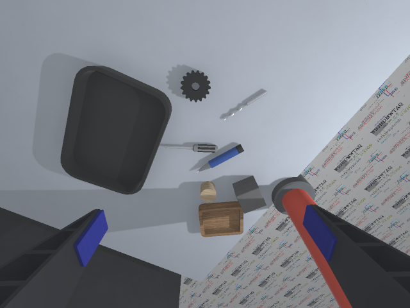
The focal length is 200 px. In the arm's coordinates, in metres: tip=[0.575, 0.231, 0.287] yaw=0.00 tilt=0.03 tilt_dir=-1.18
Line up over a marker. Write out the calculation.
Marker: at (222, 158)
Going straight down, the gripper lands at: (201, 106)
Offset right in the image: about 0.040 m
Offset up in the image: about -0.098 m
Image right, in the arm's axes = (cos(yaw), sin(yaw)) = (cos(0.00), sin(0.00)) = (1.000, 0.000)
Image up, in the arm's axes = (-sin(yaw), cos(yaw)) = (0.000, 1.000)
Move = offset right * image right + offset up * image up = 0.040 * (1.000, 0.000) + (-0.098) * (0.000, 1.000) = (0.040, -0.098) m
New position = tip + move = (0.575, 0.231) + (0.040, -0.098) = (0.615, 0.133) m
Distance to move = sqrt(0.040^2 + (-0.098)^2) = 0.106 m
Lined up to begin with (within 0.02 m)? 0.106 >= 0.02, so no
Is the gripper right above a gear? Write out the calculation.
Gear: at (189, 88)
Going straight down, the gripper lands at: (201, 106)
Offset right in the image: about -0.019 m
Offset up in the image: about 0.035 m
Image right, in the arm's axes = (cos(yaw), sin(yaw)) = (cos(0.00), sin(0.00)) = (1.000, 0.000)
Image up, in the arm's axes = (-sin(yaw), cos(yaw)) = (0.000, 1.000)
Move = offset right * image right + offset up * image up = -0.019 * (1.000, 0.000) + 0.035 * (0.000, 1.000) = (-0.019, 0.035) m
New position = tip + move = (0.575, 0.231) + (-0.019, 0.035) = (0.556, 0.266) m
Distance to move = sqrt((-0.019)^2 + 0.035^2) = 0.040 m
Lined up (within 0.02 m)? 0.040 >= 0.02, so no
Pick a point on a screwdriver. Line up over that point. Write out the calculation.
Screwdriver: at (197, 147)
Going straight down, the gripper lands at: (201, 106)
Offset right in the image: about -0.009 m
Offset up in the image: about -0.075 m
Image right, in the arm's axes = (cos(yaw), sin(yaw)) = (cos(0.00), sin(0.00)) = (1.000, 0.000)
Image up, in the arm's axes = (-sin(yaw), cos(yaw)) = (0.000, 1.000)
Move = offset right * image right + offset up * image up = -0.009 * (1.000, 0.000) + (-0.075) * (0.000, 1.000) = (-0.009, -0.075) m
New position = tip + move = (0.575, 0.231) + (-0.009, -0.075) = (0.566, 0.156) m
Distance to move = sqrt((-0.009)^2 + (-0.075)^2) = 0.076 m
Lined up to begin with (within 0.02 m)? 0.076 >= 0.02, so no
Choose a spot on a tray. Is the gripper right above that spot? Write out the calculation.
Tray: at (113, 129)
Going straight down, the gripper lands at: (201, 106)
Offset right in the image: about -0.167 m
Offset up in the image: about -0.037 m
Image right, in the arm's axes = (cos(yaw), sin(yaw)) = (cos(0.00), sin(0.00)) = (1.000, 0.000)
Image up, in the arm's axes = (-sin(yaw), cos(yaw)) = (0.000, 1.000)
Move = offset right * image right + offset up * image up = -0.167 * (1.000, 0.000) + (-0.037) * (0.000, 1.000) = (-0.167, -0.037) m
New position = tip + move = (0.575, 0.231) + (-0.167, -0.037) = (0.408, 0.194) m
Distance to move = sqrt((-0.167)^2 + (-0.037)^2) = 0.171 m
Lined up (within 0.02 m)? 0.171 >= 0.02, so no
